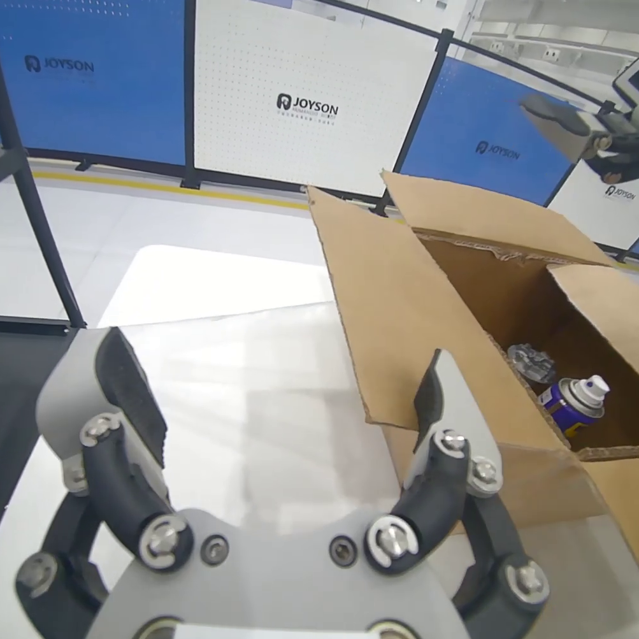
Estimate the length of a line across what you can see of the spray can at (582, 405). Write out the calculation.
Actual size ≈ 4.4 cm
Edges: (562, 378), (594, 422)
Apparent size = √((594 - 562)² + (422 - 378)²) = 54 px
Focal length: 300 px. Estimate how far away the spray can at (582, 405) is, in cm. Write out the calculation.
Distance from the camera = focal length · actual size / apparent size = 300 · 4.4 / 54 = 24.4 cm
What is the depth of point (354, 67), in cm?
177.9
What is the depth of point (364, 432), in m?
0.32
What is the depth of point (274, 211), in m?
2.12
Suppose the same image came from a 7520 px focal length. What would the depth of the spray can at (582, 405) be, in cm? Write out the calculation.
Distance from the camera = focal length · actual size / apparent size = 7520 · 4.4 / 54 = 612.7 cm
